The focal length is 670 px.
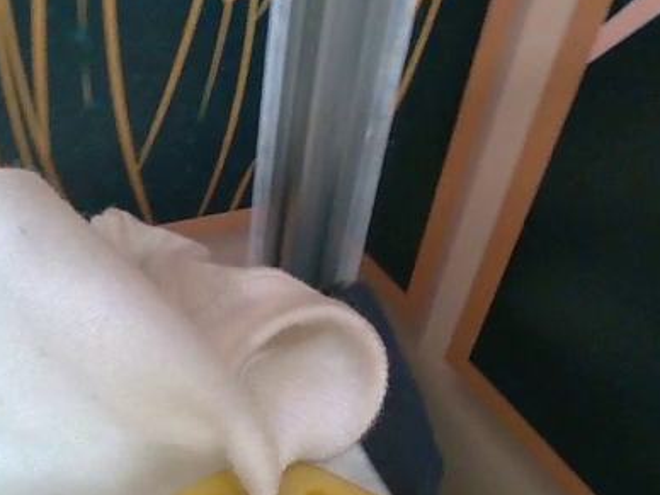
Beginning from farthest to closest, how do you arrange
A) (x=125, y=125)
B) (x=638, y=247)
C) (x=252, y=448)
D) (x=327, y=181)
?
(x=327, y=181), (x=125, y=125), (x=638, y=247), (x=252, y=448)

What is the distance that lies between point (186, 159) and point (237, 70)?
4.5 cm

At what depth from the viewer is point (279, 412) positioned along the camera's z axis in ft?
0.324

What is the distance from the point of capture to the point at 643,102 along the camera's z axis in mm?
195

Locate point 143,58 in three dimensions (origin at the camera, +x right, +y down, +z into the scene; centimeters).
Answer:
(-7.3, -7.4, 25.7)

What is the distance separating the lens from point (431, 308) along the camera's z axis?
29.4cm

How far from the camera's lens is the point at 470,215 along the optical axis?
26.2 cm

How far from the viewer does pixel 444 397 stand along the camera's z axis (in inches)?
11.39

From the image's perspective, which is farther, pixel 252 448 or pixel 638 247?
pixel 638 247

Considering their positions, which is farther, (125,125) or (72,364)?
(125,125)

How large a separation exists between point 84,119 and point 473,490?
213 millimetres

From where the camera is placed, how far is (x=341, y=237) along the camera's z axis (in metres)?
0.323

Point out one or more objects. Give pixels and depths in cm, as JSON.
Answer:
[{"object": "metal post", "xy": [346, 50], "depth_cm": 27.2}, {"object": "shirt", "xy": [50, 390], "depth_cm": 10.8}]

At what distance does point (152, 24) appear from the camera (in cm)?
25.0

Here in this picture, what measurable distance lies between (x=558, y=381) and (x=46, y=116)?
212mm

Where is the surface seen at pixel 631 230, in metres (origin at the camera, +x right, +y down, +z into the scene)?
(0.087, -0.005, 0.205)

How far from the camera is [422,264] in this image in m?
0.292
